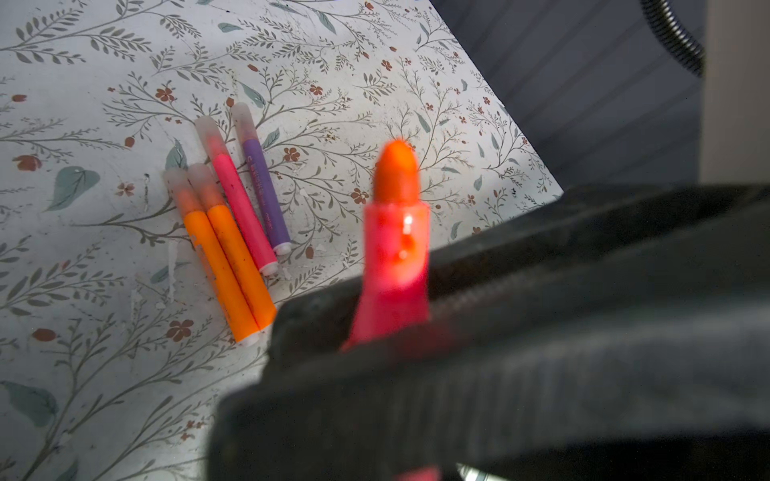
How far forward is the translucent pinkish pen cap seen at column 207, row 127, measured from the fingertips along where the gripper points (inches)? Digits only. 7.0
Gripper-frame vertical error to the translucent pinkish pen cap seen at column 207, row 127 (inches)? 2.6 up
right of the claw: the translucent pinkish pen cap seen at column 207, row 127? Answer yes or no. No.
